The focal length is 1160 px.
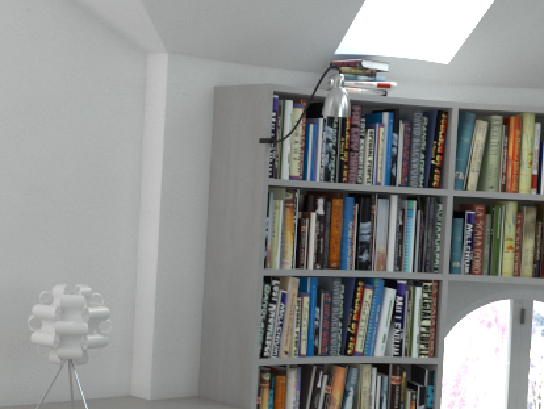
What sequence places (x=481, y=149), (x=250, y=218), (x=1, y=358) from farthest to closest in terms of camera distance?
(x=481, y=149) > (x=250, y=218) > (x=1, y=358)

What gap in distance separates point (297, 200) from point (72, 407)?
1.35 meters

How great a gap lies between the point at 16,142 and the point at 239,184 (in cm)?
98

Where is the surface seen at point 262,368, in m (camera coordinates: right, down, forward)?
(-0.04, 0.71, 5.04)

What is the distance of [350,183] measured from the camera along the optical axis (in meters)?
5.18

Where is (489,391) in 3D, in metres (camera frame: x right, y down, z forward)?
(4.04, 3.49, 22.13)

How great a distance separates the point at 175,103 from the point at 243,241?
656 millimetres

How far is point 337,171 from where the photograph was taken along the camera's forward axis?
5154 millimetres

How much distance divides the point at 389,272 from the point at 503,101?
1092 millimetres

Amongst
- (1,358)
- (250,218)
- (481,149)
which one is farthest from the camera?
(481,149)

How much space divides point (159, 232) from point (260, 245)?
0.44 metres

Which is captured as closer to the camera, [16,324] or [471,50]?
[16,324]

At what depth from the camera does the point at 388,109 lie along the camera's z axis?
5337 millimetres

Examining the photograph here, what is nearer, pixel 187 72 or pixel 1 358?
pixel 1 358

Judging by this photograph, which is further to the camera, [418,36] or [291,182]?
[418,36]

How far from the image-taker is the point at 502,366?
2221 centimetres

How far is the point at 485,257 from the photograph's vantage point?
17.8ft

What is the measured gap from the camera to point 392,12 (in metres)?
5.43

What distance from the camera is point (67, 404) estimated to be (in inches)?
185

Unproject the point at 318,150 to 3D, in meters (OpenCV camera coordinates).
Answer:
(0.20, -0.23, 5.07)

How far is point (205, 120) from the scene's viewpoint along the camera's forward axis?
5.08 m

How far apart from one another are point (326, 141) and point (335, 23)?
52cm

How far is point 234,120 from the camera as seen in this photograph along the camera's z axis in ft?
16.4
